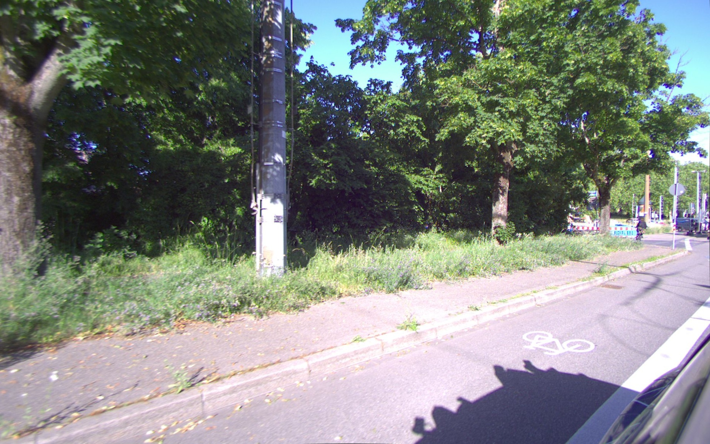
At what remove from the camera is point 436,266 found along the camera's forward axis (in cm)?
829

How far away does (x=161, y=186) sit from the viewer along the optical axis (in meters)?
12.0

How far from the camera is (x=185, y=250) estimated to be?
28.2 ft

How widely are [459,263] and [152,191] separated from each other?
9661 mm

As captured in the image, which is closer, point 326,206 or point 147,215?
point 147,215

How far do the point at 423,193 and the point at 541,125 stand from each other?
25.2 ft

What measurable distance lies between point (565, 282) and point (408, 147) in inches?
383

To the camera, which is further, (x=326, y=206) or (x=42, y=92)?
(x=326, y=206)

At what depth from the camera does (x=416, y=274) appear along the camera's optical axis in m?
7.57

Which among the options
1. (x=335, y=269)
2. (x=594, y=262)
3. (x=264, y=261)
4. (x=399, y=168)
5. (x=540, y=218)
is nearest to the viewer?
(x=264, y=261)

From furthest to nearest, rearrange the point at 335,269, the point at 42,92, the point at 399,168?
the point at 399,168 > the point at 335,269 > the point at 42,92

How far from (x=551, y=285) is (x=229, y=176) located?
8.96 metres

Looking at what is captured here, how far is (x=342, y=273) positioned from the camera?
6.98 meters

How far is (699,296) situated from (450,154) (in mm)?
11013

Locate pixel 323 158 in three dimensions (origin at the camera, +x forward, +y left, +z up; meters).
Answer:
(11.22, 0.82, 1.74)

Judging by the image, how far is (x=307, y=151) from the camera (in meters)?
10.8

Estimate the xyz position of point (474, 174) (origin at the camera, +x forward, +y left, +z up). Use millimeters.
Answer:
(21042, -7148, 2418)

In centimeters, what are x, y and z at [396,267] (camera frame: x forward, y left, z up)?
(772, -99, -101)

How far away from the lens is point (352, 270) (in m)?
7.27

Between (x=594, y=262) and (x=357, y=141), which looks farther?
(x=357, y=141)

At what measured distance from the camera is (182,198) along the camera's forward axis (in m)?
11.4

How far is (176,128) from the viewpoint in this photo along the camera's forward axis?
500 inches

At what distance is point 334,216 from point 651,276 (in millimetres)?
9612
